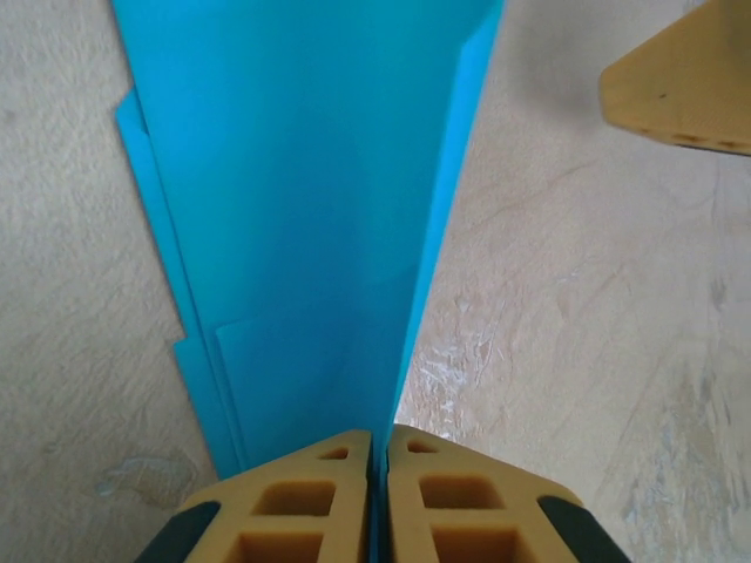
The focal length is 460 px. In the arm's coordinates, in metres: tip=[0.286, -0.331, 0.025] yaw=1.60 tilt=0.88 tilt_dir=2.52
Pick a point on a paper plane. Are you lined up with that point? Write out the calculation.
Paper plane: pixel (306, 212)
Going straight down, the gripper lands at: (353, 440)
Offset right in the image ~ -0.017 m
Offset up in the image ~ 0.047 m
Image right, in the arm's axes = (cos(yaw), sin(yaw)) = (cos(1.60), sin(1.60)) = (-0.029, 1.000)
Image up, in the arm's axes = (-sin(yaw), cos(yaw)) = (-1.000, -0.029)
Move = offset right * image right + offset up * image up = -0.017 * (-0.029, 1.000) + 0.047 * (-1.000, -0.029) = (-0.047, -0.018) m
Goal = tip + move = (0.286, -0.331) + (-0.047, -0.018) = (0.239, -0.349) m
Length of the move = sqrt((-0.047)**2 + (-0.018)**2) = 0.050 m
Lined up (within 0.02 m)? 0.050 >= 0.02, so no
